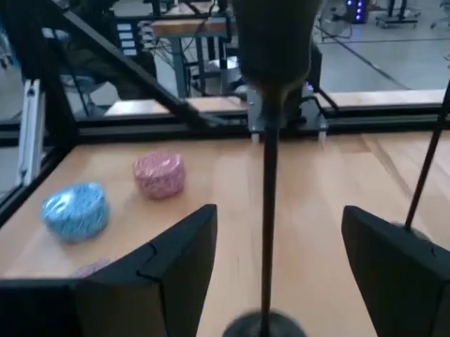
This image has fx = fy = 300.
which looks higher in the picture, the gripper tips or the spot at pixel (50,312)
The gripper tips

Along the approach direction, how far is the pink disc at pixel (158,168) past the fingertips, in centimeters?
24.2 cm

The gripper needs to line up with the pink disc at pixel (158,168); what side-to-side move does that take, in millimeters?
Left: 125 mm

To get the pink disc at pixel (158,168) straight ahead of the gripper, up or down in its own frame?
Down

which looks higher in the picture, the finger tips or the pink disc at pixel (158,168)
The pink disc at pixel (158,168)

